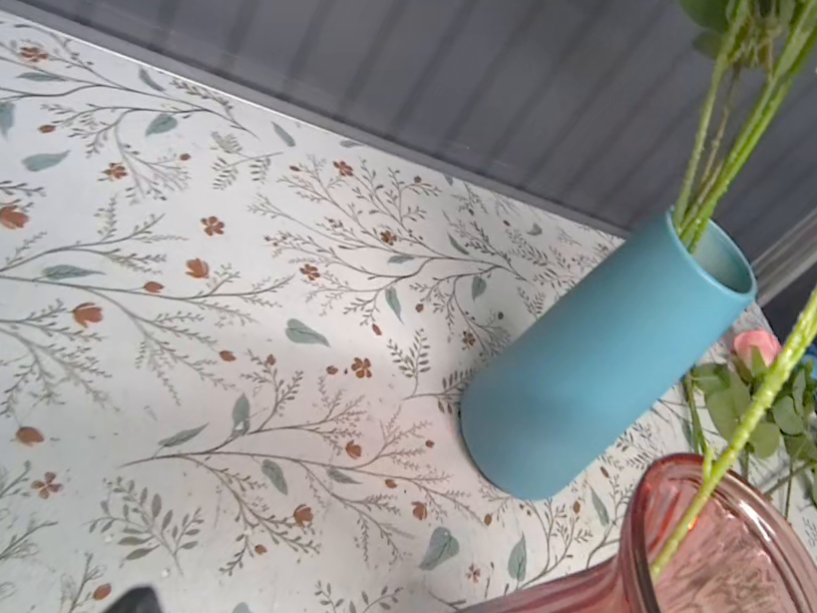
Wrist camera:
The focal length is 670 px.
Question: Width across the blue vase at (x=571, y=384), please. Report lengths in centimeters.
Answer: Best guess: 8.3 centimeters.

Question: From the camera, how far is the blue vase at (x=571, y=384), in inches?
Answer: The blue vase at (x=571, y=384) sits about 16.6 inches away.

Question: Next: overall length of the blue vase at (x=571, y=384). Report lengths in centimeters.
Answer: Around 22.2 centimeters long.

